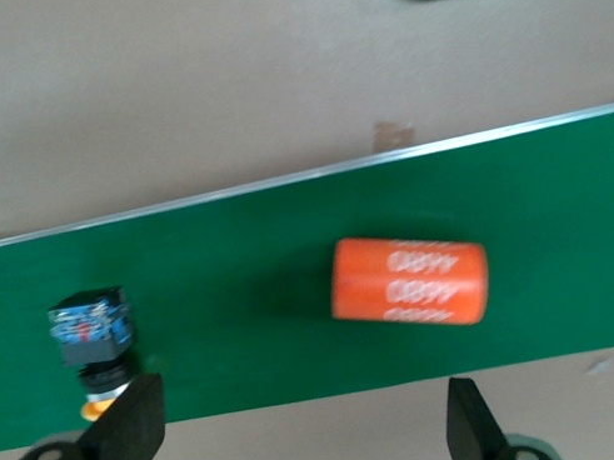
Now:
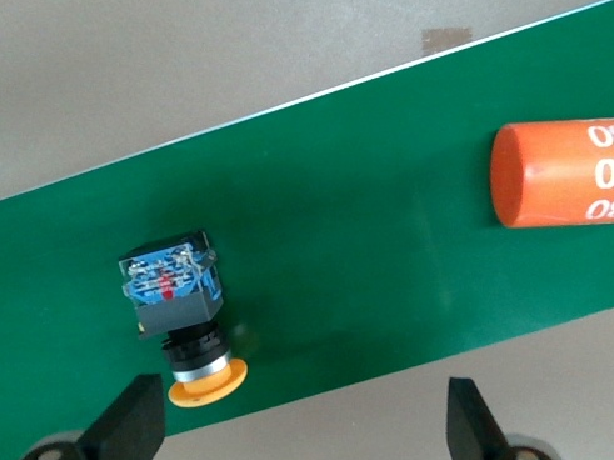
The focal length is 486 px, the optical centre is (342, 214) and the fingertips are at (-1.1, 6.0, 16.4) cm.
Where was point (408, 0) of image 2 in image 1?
[362, 99]
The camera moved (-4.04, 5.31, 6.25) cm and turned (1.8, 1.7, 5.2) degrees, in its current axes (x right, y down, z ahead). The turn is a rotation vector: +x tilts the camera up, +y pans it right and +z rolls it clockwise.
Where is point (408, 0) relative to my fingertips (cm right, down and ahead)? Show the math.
Match in image 1: (362, 99)
Lens distortion: small
With the camera's turn undone = (362, 99) rotated by (-1.8, -1.7, -5.2) degrees = (338, 114)
Shift in y = 114 − 0 = 114 px
Pixels from centre = 114 − 214 = -100 px
Depth = (focal length × move down − pixels from centre × move ahead) / shift = (486 × 5.31 − (-100) × 6.25) / 114 = (2580.66 − (-625)) / 114 = 3205.66 / 114 = 28.1 cm
Right of the camera ≈ 3.9 cm
Down from the camera ≈ -12.5 cm
Offset = (right, down, depth) − fingertips = (3.9, -12.5, 28.1) − (-1.1, 6.0, 16.4) = (5.0, -18.5, 11.7) cm
Between the fingers? no
